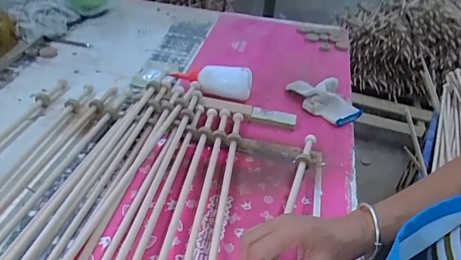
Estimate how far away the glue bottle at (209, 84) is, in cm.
76.3
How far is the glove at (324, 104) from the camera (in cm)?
74.7
